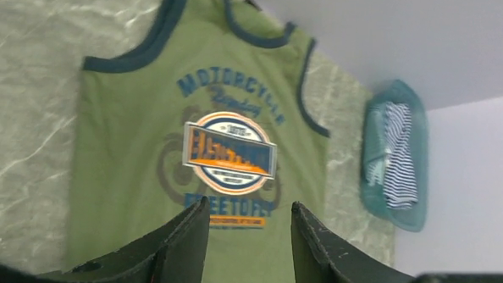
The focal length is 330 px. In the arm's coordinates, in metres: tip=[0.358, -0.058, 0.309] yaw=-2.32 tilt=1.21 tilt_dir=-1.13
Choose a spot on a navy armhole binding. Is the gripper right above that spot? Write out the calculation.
Navy armhole binding: pixel (148, 50)
Where the gripper would land: (66, 217)
Gap right in the image ≈ 0.073 m
Gap up in the image ≈ 0.225 m
Image right, in the arm's axes = (cos(yaw), sin(yaw)) = (cos(-2.32), sin(-2.32)) = (-0.681, -0.732)
Image up, in the arm's axes = (-sin(yaw), cos(yaw)) = (0.732, -0.681)
Move = gap right × image right + gap up × image up = 0.073 × (-0.681, -0.732) + 0.225 × (0.732, -0.681) = (0.115, -0.207) m
Target = tip + move = (0.358, -0.058) + (0.115, -0.207) = (0.473, -0.265) m
Length of the move = √(0.115² + (-0.207)²) = 0.237 m
Lined up (within 0.02 m)? 0.237 ≥ 0.02, so no
